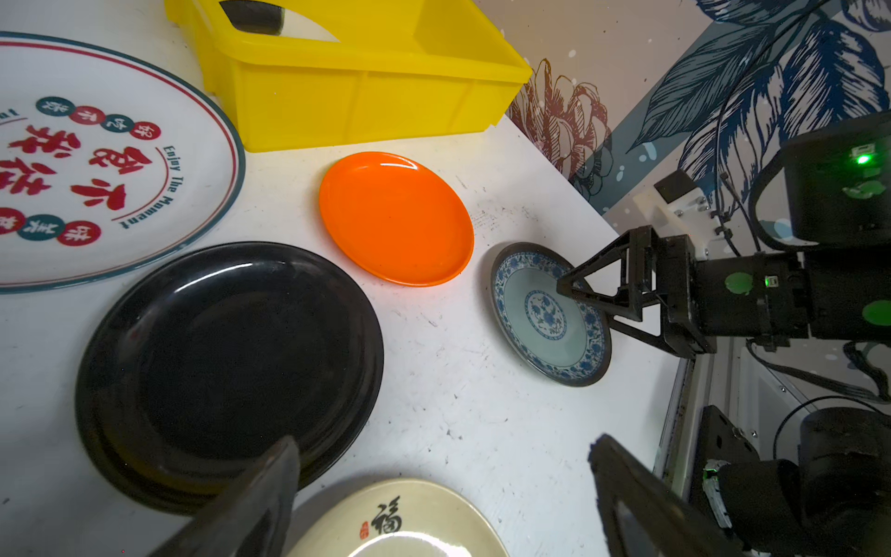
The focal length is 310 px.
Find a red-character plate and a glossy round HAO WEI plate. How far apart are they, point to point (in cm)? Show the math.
Red-character plate: pixel (122, 153), depth ≈ 22.3 cm
Glossy round HAO WEI plate: pixel (394, 215), depth ≈ 31.2 cm
Difference in the image plane ≈ 18.3 cm
Depth difference = 31.2 - 22.3 = 8.9 cm
Distance = sqrt(difference in the image plane^2 + depth difference^2) = sqrt(18.3^2 + 8.9^2) = 20.3 cm
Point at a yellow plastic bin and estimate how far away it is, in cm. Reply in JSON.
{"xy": [422, 70], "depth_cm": 30.6}
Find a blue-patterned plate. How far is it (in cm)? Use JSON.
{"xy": [555, 329], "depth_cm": 32.7}
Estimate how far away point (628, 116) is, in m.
0.486
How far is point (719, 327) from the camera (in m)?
0.229
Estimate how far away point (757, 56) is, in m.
0.375
